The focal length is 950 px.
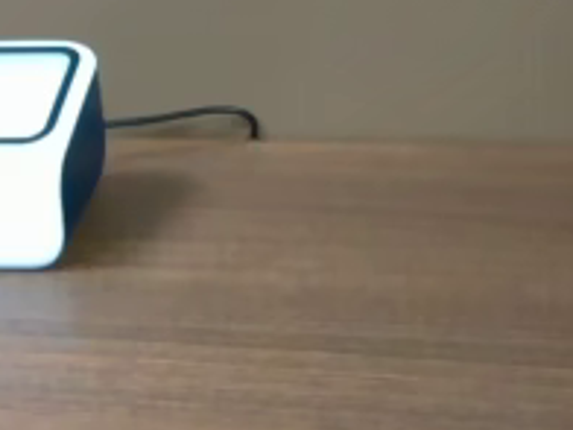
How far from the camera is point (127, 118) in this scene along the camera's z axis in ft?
2.145

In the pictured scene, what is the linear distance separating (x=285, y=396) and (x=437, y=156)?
0.249m

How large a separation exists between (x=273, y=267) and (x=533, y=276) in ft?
0.437

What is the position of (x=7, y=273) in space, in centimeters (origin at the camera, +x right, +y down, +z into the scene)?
(-14.7, 3.1, 50.7)

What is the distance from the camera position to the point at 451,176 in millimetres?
577

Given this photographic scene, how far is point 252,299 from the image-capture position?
471 mm

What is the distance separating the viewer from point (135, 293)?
0.482 m

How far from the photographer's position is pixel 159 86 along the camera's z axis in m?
0.639

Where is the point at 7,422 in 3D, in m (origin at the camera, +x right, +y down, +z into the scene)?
(-0.115, 0.086, 0.399)

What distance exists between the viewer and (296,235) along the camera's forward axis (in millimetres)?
525

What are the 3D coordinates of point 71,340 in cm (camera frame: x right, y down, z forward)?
(-10.0, 5.8, 44.9)

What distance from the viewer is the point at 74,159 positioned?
51.0 centimetres

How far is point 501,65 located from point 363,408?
11.40 inches

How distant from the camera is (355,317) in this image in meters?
0.453

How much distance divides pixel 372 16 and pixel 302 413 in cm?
29.3

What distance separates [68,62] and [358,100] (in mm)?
190

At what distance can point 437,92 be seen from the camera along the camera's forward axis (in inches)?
24.17

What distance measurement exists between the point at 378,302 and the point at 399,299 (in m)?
0.010

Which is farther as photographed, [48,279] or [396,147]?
[396,147]
